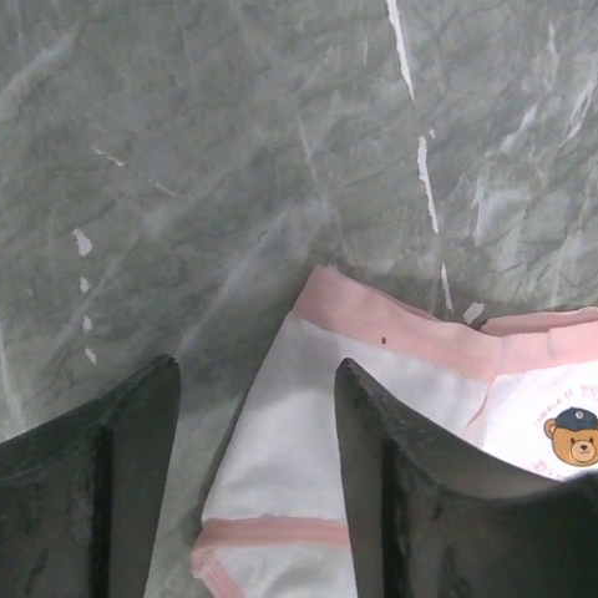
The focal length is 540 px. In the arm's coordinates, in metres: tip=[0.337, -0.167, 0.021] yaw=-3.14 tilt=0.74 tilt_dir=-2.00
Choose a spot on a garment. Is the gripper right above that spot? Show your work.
Garment: pixel (591, 395)
Going straight down, the gripper lands at: (242, 353)
Error right in the picture ≈ 0.135 m
Error up in the picture ≈ -0.028 m
Picture right, in the arm's axes = (cos(yaw), sin(yaw)) = (cos(-3.14), sin(-3.14)) = (-1.000, -0.002)
Picture up, in the arm's axes = (-sin(yaw), cos(yaw)) = (0.002, -1.000)
Move = error right × picture right + error up × picture up = 0.135 × (-1.000, -0.002) + (-0.028) × (0.002, -1.000) = (-0.135, 0.028) m
Target = tip + move = (0.337, -0.167) + (-0.135, 0.028) = (0.202, -0.139) m
Length of the move = √((-0.135)² + 0.028²) = 0.138 m
Lined up (within 0.02 m)? 0.138 ≥ 0.02, so no
